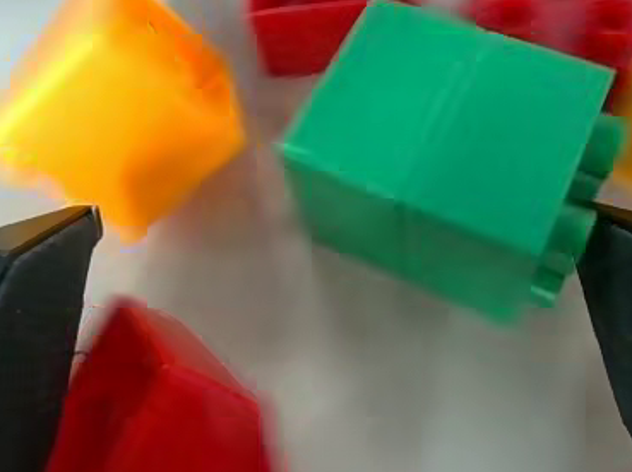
**Compare the depth of the yellow-orange brick at pixel <115, 94> and the red brick at pixel <160, 462>; which is closer to the camera? Format: JSON**
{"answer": "red brick"}

**What depth does the camera see the green block at in inches? Roughly is fine. Format: JSON**
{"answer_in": 4}

**Is the width of the green block above 1 inch? Format: JSON**
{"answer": true}

